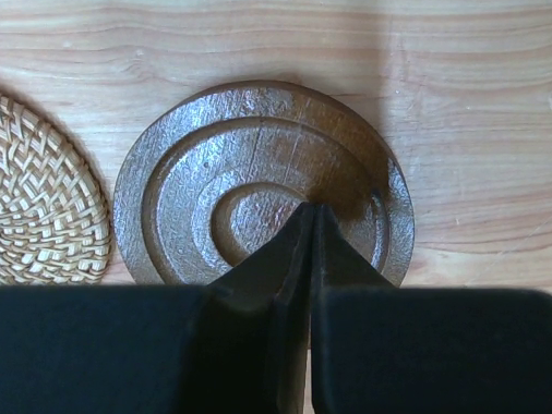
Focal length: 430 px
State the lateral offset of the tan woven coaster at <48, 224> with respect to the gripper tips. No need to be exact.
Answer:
0.10m left
